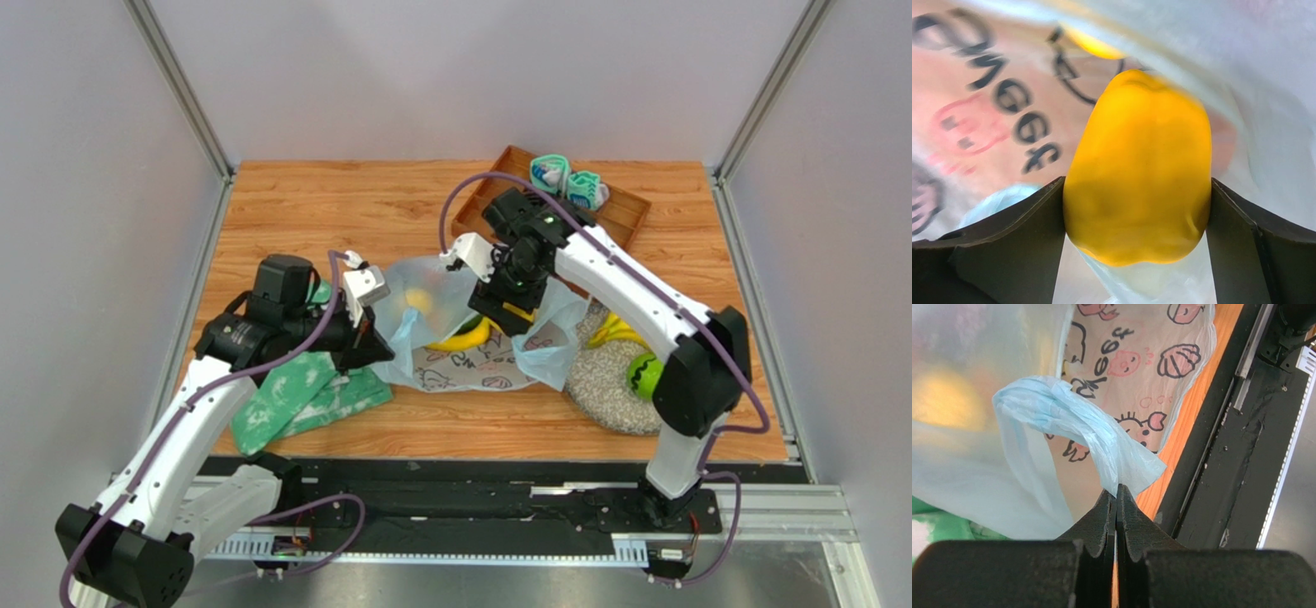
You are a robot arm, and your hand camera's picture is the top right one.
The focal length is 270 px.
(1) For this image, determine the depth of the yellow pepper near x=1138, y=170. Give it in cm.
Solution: 11.8
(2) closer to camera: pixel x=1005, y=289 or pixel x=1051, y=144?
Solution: pixel x=1005, y=289
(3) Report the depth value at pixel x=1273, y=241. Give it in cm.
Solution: 6.4
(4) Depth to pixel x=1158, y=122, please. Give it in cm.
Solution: 12.0
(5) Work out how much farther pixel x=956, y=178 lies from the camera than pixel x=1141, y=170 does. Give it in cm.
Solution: 6.6
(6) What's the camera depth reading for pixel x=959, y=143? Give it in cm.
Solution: 18.0
